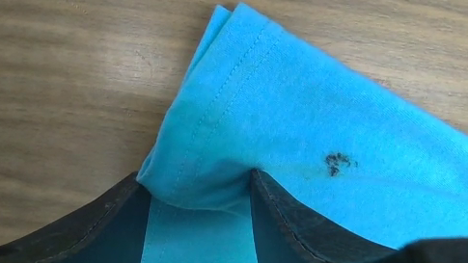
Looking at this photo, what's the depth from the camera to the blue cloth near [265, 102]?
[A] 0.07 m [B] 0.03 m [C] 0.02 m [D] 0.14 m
D
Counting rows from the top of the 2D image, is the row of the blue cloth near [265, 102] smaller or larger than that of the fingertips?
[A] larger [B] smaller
B
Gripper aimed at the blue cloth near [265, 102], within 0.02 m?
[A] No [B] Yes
A
